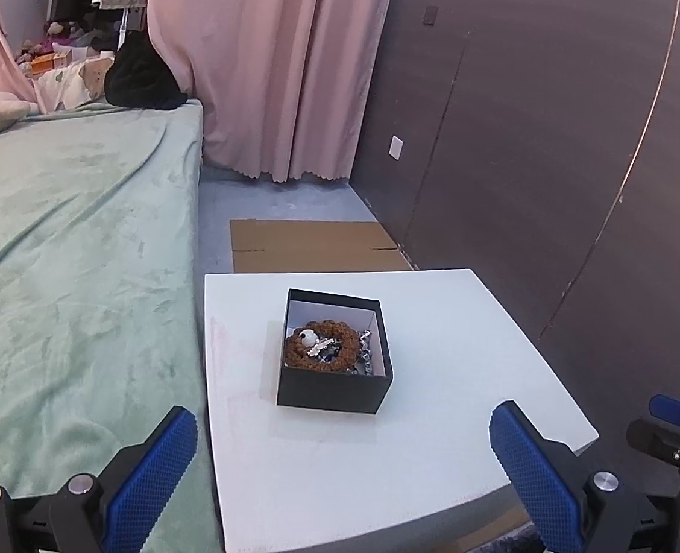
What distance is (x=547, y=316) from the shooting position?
848 millimetres

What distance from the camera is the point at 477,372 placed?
1.436 feet

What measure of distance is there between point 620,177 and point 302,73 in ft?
4.599

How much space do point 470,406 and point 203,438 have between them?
29.2 cm

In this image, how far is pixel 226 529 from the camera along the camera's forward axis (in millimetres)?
234

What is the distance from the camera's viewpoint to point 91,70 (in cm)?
127.1

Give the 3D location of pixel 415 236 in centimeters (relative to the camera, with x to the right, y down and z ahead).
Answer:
(29.9, -16.3, 145.7)

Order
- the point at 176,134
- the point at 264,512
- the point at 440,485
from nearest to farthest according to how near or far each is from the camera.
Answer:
the point at 264,512, the point at 440,485, the point at 176,134

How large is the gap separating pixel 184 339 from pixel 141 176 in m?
0.522

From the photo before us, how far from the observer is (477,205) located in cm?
110.4

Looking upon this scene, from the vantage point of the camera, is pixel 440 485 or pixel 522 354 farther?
pixel 522 354

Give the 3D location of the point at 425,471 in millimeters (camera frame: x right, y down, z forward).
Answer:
(82, 186, 312)

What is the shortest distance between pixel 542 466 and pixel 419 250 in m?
1.388

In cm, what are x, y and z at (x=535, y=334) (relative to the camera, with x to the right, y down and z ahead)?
(52.5, 15.1, 88.5)

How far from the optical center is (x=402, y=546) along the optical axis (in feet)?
1.217

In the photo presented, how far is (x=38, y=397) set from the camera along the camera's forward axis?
0.898 ft

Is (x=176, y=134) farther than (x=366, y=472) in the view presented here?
Yes

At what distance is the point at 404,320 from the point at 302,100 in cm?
147.1

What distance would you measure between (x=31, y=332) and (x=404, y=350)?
18.72 inches

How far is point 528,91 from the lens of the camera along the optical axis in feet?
2.779

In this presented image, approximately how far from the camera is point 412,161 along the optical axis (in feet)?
4.753

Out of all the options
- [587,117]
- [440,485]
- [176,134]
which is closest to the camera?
[440,485]
